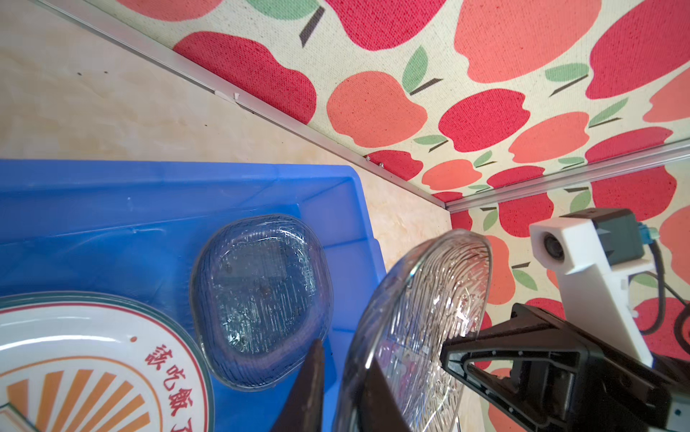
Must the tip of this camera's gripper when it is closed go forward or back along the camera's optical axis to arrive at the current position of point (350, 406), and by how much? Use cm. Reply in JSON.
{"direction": "back", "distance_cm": 2.4}

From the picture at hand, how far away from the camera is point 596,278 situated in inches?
5.99

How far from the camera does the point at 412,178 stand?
0.629 metres

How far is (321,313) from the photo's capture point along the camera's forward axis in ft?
0.896

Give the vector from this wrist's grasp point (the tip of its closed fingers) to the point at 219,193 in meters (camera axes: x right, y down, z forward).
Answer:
(-0.087, -0.063, 0.080)

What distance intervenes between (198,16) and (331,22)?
0.132 metres

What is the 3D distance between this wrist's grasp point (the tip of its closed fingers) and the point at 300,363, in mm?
172

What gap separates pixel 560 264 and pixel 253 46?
0.338 m

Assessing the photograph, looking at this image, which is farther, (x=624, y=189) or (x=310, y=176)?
(x=624, y=189)

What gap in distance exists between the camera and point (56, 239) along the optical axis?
15.7 centimetres

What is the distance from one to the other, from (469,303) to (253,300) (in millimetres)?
187

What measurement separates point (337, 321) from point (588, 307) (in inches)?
8.84

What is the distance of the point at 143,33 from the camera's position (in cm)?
24.5

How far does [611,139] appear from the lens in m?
0.511

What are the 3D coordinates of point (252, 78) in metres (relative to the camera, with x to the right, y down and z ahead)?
(-0.112, -0.159, 0.309)

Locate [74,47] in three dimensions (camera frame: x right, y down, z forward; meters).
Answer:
(-0.208, -0.120, 0.189)

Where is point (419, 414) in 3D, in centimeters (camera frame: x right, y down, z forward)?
(5.2, 12.4, 15.8)

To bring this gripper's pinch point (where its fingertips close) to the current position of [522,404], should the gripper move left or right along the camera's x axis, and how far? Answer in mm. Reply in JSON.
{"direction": "right", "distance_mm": 125}

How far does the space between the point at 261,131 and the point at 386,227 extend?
0.928ft

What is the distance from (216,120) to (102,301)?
0.608 ft

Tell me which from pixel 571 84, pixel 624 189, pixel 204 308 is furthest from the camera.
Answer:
pixel 624 189

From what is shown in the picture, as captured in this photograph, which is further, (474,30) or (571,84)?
(571,84)

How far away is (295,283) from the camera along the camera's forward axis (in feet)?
0.878

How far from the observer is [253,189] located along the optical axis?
19.1 cm

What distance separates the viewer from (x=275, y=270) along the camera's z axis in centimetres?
25.5

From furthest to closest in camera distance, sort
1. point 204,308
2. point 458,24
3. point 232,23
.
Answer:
point 458,24
point 232,23
point 204,308
